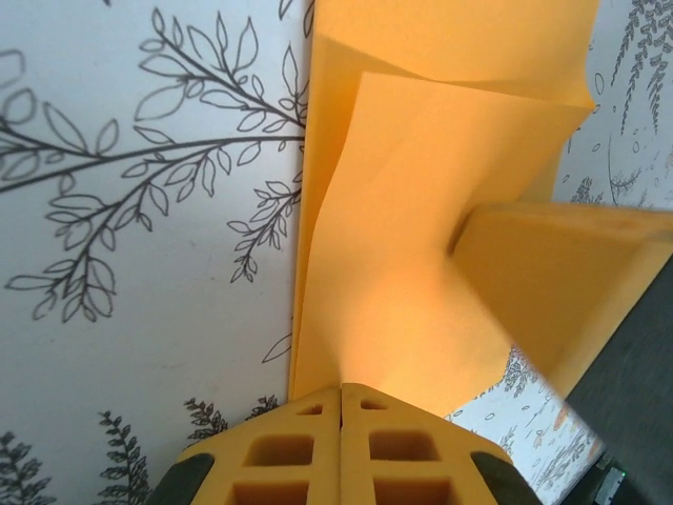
**Question:** I'm trying to tell which is farther from the camera, the point at x=553, y=412 or the point at x=317, y=45.
**Answer:** the point at x=553, y=412

**Question:** how much further back is the point at x=360, y=404 compared to the point at x=25, y=101
**Answer:** 36mm

**Question:** How far is the point at x=360, y=404 away from the point at x=553, y=412?
**Answer:** 186mm

**Question:** What depth would a depth sensor at the camera report for the point at x=512, y=443?
**Answer:** 190mm

